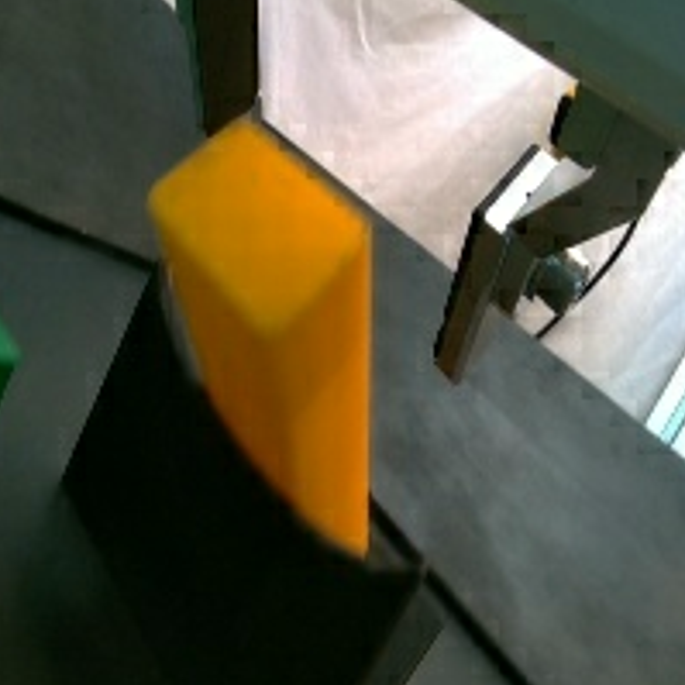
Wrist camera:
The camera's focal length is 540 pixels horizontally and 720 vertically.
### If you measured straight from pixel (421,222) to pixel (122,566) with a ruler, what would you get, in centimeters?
50.2 cm

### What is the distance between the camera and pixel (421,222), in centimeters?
62.5 cm

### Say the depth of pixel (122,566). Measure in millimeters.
178 mm

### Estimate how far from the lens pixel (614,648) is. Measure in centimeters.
34.4 cm

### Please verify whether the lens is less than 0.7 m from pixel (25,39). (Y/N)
Y

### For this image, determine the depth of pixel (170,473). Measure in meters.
0.174 m

